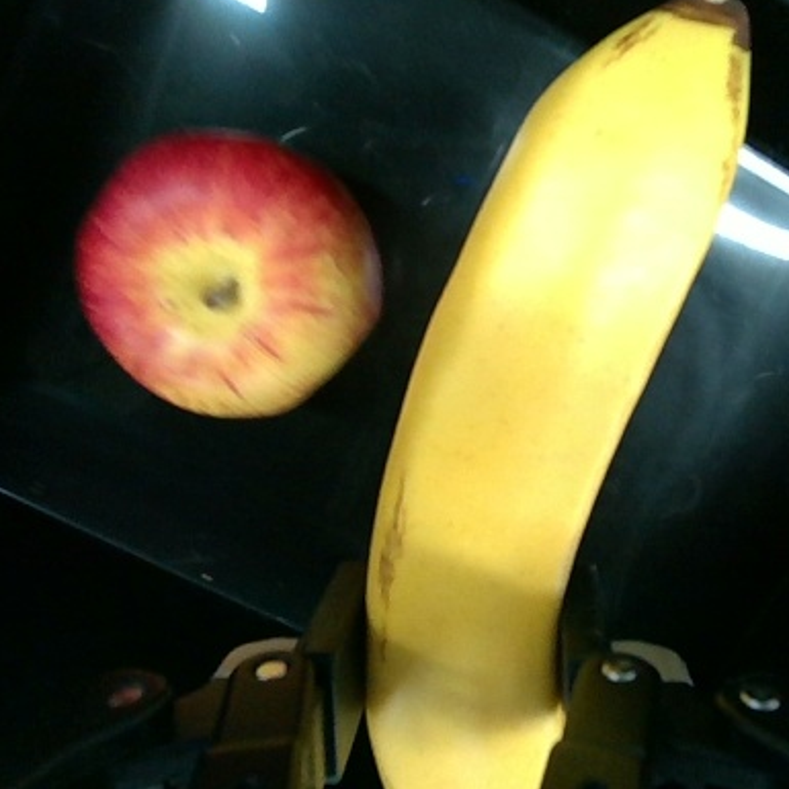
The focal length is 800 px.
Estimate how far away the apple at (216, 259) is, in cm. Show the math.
Real size ≈ 6.9 cm
Edge pixels: (122, 165), (331, 374)
Size in pixels = sqrt((331 - 122)^2 + (374 - 165)^2) = 296 px
Distance from the camera = focal length * real size / size in pixels = 800 * 6.9 / 296 = 18.6 cm
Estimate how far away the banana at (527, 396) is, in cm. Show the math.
Real size ≈ 3.5 cm
Edge pixels: (417, 362), (623, 426)
Size in pixels = sqrt((623 - 417)^2 + (426 - 362)^2) = 216 px
Distance from the camera = focal length * real size / size in pixels = 800 * 3.5 / 216 = 13.0 cm
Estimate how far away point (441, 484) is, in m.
0.131
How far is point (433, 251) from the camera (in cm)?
25.2
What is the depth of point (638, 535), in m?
0.276
